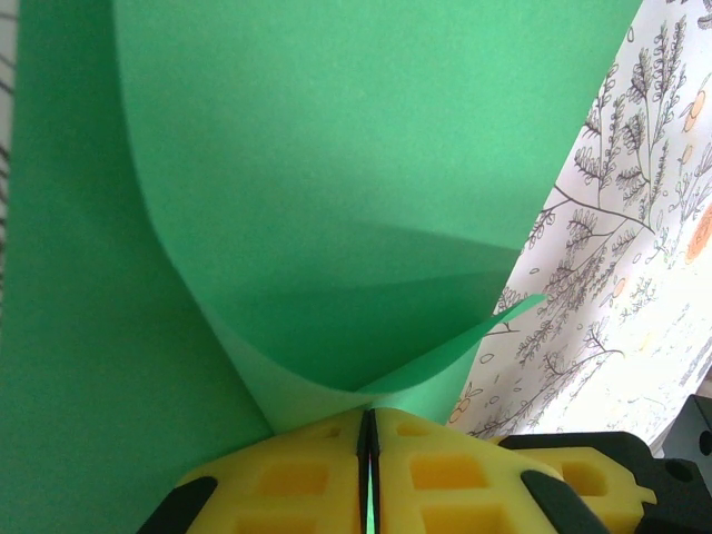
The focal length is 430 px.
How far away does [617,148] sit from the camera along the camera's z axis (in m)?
0.121

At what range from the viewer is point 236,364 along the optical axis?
0.223 feet

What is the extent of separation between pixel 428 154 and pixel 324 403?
0.050 metres

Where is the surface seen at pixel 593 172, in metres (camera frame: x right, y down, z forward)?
(0.064, -0.026, 0.118)

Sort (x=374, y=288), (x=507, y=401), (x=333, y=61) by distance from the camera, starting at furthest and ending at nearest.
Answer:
(x=507, y=401) → (x=374, y=288) → (x=333, y=61)

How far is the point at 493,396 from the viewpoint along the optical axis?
135 mm

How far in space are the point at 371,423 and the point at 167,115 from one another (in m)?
0.061

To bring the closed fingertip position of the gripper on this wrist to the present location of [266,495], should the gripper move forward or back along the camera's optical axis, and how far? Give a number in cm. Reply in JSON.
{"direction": "back", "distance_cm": 3.2}

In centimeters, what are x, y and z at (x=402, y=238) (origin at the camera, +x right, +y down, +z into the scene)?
(0.8, -0.5, 8.0)

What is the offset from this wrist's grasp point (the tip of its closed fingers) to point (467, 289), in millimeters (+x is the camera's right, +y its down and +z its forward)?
(23, -29, 7)

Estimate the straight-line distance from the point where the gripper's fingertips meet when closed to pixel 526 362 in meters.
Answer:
0.071

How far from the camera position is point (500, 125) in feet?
0.275

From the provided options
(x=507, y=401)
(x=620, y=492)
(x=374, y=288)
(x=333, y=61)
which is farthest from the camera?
(x=507, y=401)

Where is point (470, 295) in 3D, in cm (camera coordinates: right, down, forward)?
(2.6, 0.6, 10.2)

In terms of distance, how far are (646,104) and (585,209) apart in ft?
0.112

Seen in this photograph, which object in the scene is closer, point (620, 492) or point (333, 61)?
point (333, 61)

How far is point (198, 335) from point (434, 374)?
0.058m

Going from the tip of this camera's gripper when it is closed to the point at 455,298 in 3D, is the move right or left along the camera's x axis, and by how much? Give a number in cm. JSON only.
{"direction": "right", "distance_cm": 2.0}

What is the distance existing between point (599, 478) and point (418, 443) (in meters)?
0.068

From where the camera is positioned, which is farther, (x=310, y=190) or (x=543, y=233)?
(x=543, y=233)

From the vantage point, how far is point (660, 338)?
0.263m

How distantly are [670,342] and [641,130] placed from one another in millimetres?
223

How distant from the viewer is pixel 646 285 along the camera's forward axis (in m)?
0.197

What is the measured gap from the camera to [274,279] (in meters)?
0.067

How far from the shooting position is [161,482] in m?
0.068

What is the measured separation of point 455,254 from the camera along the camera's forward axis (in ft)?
0.301
